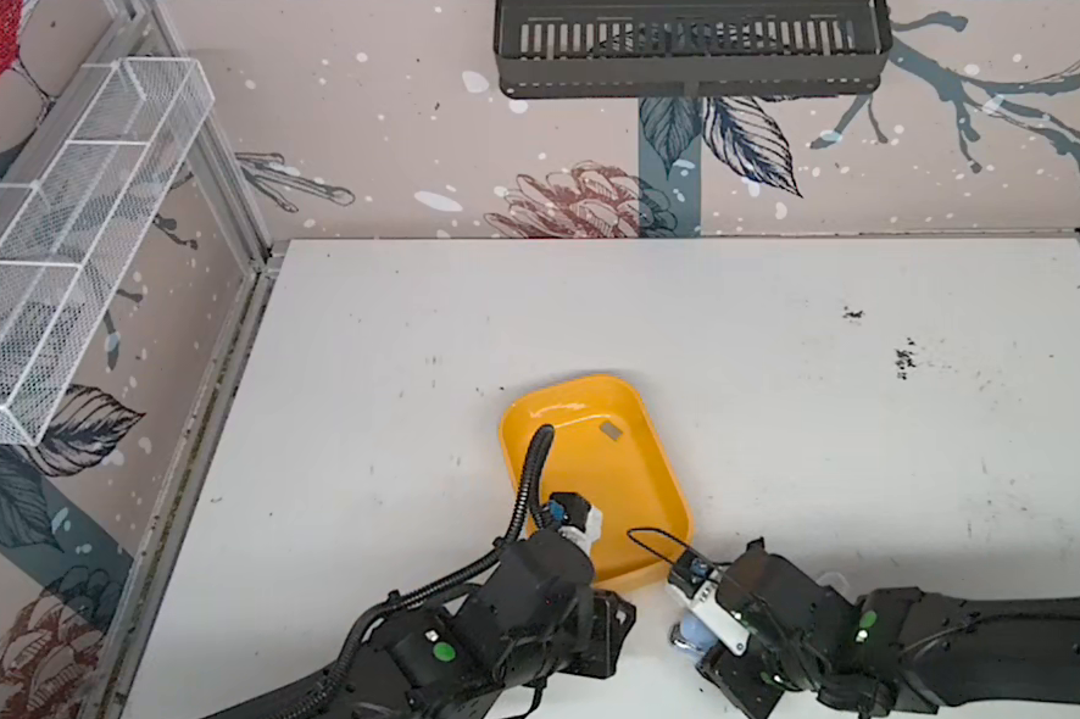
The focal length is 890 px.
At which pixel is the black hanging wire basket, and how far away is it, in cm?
(688, 32), 105.8 cm
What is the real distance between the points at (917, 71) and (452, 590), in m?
0.82
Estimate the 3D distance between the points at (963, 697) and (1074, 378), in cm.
61.9
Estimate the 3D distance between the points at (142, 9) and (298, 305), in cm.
39.8
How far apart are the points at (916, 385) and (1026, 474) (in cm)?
15.9
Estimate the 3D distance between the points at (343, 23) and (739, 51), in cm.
46.7
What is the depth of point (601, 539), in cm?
77.8
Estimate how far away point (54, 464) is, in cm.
86.9
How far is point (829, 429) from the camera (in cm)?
105.7
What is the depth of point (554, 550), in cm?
66.1
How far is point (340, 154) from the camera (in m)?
1.18
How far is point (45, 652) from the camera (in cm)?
84.8
